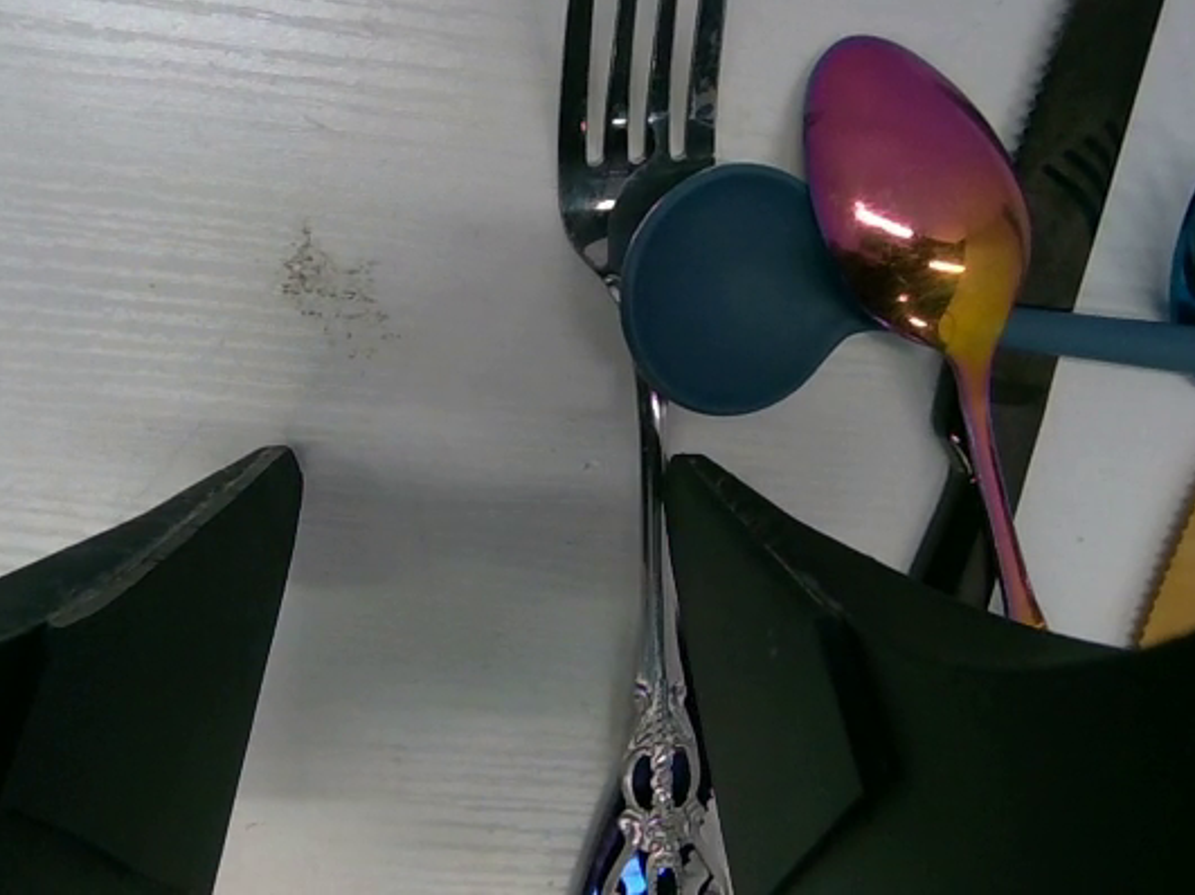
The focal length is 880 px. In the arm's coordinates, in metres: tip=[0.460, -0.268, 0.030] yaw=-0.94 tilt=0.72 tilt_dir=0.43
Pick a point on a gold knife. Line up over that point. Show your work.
Gold knife: at (1189, 592)
Where the gripper would land: (478, 463)
Gap right in the image ≈ 0.139 m
Gap up in the image ≈ -0.030 m
Image right, in the arm's axes = (cos(yaw), sin(yaw)) = (cos(-0.94), sin(-0.94)) = (0.590, -0.808)
Image up, in the arm's axes = (-sin(yaw), cos(yaw)) = (0.808, 0.590)
Move = gap right × image right + gap up × image up = 0.139 × (0.590, -0.808) + (-0.030) × (0.808, 0.590) = (0.058, -0.130) m
Goal = tip + move = (0.460, -0.268) + (0.058, -0.130) = (0.518, -0.398) m
Distance to move = √(0.058² + (-0.130)²) = 0.142 m
Lined up before moving (within 0.02 m)? 0.142 ≥ 0.02, so no
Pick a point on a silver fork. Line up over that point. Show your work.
Silver fork: at (660, 839)
Where the gripper would land: (478, 463)
Gap right in the image ≈ 0.036 m
Gap up in the image ≈ -0.078 m
Image right, in the arm's axes = (cos(yaw), sin(yaw)) = (cos(-0.94), sin(-0.94)) = (0.590, -0.808)
Image up, in the arm's axes = (-sin(yaw), cos(yaw)) = (0.808, 0.590)
Move = gap right × image right + gap up × image up = 0.036 × (0.590, -0.808) + (-0.078) × (0.808, 0.590) = (-0.042, -0.075) m
Goal = tip + move = (0.460, -0.268) + (-0.042, -0.075) = (0.418, -0.343) m
Distance to move = √((-0.042)² + (-0.075)²) = 0.086 m
Lined up before moving (within 0.02 m)? 0.086 ≥ 0.02, so no
